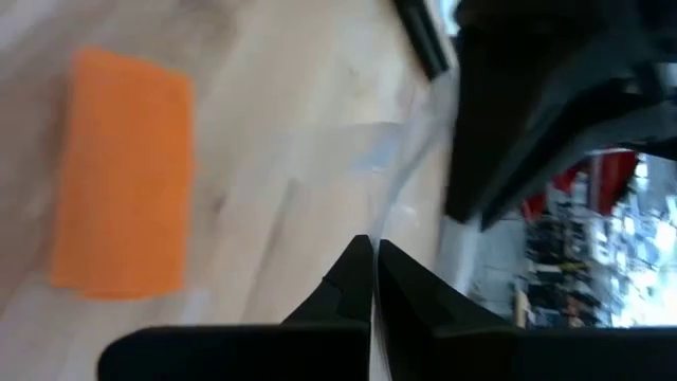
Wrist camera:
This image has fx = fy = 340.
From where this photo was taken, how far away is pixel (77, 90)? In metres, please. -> 0.136 m
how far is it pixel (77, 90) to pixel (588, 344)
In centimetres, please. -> 17.5 cm
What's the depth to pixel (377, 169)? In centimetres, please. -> 40.4 cm
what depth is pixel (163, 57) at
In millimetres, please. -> 194 mm
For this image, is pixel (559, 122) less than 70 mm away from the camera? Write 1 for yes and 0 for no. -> 0
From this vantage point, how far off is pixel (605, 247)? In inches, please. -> 141.4 in
